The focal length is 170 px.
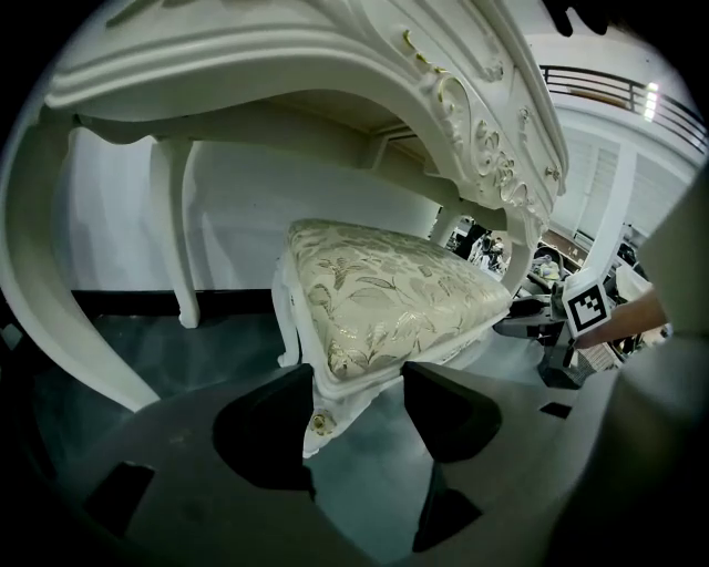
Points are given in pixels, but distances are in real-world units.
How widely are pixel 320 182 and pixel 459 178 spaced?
40.9 cm

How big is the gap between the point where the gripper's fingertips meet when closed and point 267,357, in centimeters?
47.2

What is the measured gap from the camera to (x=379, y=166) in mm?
413

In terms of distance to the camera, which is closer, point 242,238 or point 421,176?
point 242,238

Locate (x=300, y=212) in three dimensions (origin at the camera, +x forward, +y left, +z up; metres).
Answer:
(0.457, 0.172, 0.217)

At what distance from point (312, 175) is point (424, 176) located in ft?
1.163

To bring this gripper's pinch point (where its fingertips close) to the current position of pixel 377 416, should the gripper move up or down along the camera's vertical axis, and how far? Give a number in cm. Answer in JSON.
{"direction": "down", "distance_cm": 30.0}

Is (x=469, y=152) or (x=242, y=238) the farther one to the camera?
(x=242, y=238)

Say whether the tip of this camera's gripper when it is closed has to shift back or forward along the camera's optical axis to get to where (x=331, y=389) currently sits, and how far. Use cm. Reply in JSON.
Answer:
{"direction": "back", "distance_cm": 3.4}

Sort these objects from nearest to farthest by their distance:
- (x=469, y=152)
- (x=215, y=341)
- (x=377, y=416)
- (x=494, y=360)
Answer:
(x=469, y=152), (x=377, y=416), (x=215, y=341), (x=494, y=360)

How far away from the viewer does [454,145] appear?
100mm

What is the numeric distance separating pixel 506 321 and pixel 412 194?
1.782ft

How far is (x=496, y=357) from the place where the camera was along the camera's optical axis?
72.9cm

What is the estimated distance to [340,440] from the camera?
1.001 ft

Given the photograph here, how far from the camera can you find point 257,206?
1.295 ft

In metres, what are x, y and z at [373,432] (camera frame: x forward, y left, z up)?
(0.341, -0.038, -0.373)

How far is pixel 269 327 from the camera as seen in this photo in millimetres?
540

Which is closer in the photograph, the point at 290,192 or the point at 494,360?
the point at 290,192

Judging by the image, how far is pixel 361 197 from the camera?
51.0cm

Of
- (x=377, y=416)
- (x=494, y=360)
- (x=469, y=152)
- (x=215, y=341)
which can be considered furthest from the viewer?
(x=494, y=360)

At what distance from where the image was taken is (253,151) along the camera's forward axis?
12.00 inches

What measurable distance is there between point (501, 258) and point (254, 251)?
22.812ft

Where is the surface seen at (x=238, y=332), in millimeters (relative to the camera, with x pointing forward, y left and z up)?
(474, 398, -159)

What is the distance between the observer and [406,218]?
24.99 inches

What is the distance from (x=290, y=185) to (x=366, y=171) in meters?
0.230

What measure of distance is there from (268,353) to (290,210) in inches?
17.17

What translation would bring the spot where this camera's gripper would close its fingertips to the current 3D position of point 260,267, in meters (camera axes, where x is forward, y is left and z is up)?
(0.389, 0.328, 0.111)
